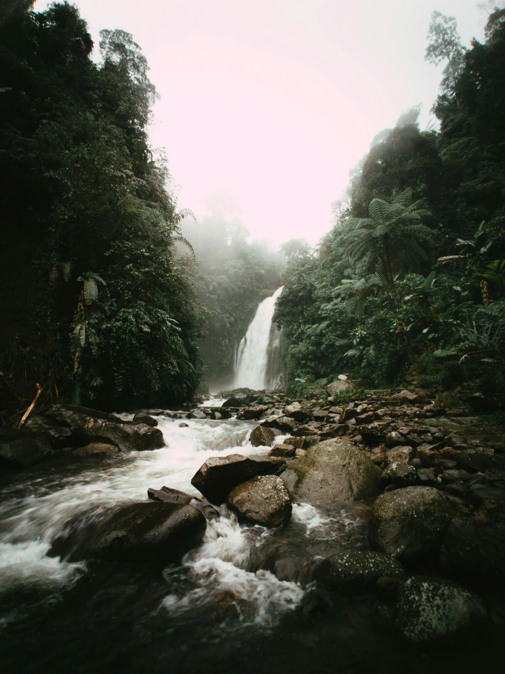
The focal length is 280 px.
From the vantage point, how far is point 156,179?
12.9 m

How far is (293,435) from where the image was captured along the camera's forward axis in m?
6.15

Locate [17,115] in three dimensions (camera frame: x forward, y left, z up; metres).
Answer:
(9.75, 8.31, 7.84)

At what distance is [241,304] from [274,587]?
2863 centimetres

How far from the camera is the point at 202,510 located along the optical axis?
3.03 metres

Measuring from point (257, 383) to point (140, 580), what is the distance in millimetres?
20092

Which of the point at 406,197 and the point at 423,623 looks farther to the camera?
the point at 406,197

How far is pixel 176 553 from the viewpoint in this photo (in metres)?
2.44

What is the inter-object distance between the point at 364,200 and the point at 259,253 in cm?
1973

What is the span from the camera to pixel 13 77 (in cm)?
1014

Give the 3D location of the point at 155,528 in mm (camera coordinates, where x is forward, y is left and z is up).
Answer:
(2412, 847, -1677)

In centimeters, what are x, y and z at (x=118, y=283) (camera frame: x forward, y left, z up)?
(775, 377, 152)

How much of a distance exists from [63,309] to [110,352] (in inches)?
78.6

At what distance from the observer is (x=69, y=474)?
13.5 ft

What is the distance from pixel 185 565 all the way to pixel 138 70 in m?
24.0

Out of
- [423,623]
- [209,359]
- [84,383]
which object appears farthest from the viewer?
[209,359]

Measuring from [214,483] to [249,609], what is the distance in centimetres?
146

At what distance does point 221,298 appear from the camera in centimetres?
2931

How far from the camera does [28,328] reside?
6.66 meters

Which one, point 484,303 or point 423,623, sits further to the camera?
point 484,303

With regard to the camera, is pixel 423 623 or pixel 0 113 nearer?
pixel 423 623

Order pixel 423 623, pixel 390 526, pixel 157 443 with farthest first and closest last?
1. pixel 157 443
2. pixel 390 526
3. pixel 423 623

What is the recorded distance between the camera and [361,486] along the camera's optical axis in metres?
3.54
